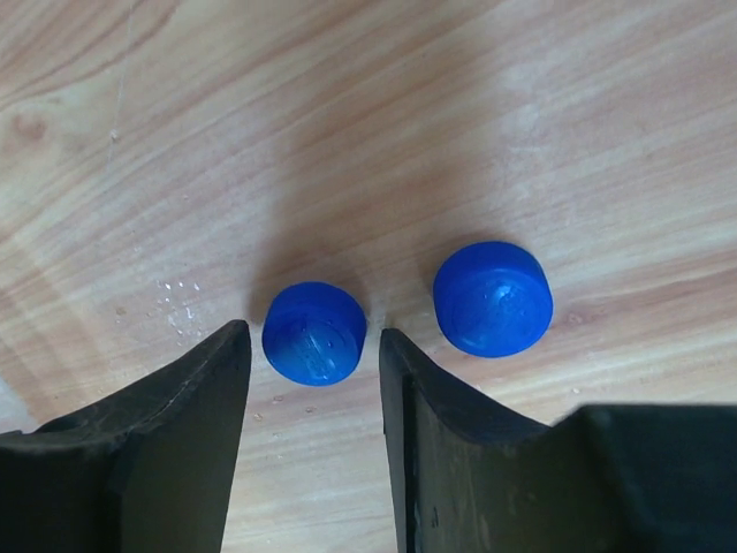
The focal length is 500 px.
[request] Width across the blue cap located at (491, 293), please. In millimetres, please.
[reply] About 28 mm
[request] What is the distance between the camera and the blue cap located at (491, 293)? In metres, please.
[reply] About 0.124 m
